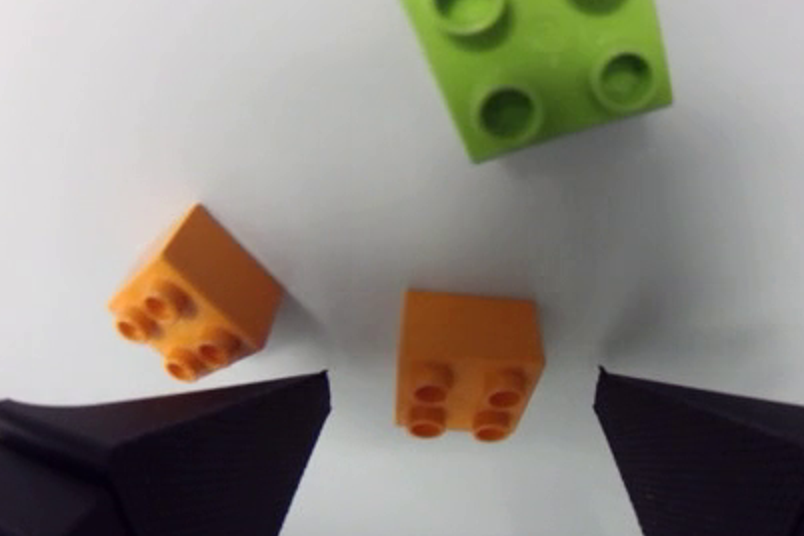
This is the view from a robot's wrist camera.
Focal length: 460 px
distance from camera to the small orange plastic brick - 9 cm
grip width for the small orange plastic brick - 3 cm
